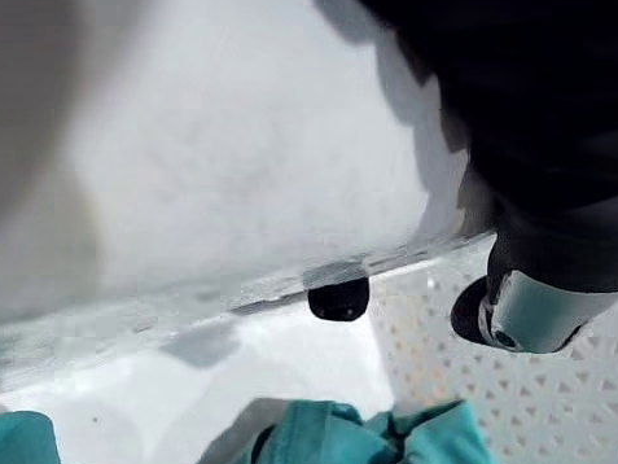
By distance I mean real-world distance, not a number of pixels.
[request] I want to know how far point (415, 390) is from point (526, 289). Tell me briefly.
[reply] As the crow flies, point (415, 390) to point (526, 289) is 0.158 meters.
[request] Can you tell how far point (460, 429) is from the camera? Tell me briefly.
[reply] The range from the camera to point (460, 429) is 0.191 meters.
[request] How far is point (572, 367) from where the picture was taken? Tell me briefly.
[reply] Point (572, 367) lies at roughly 0.169 meters from the camera.
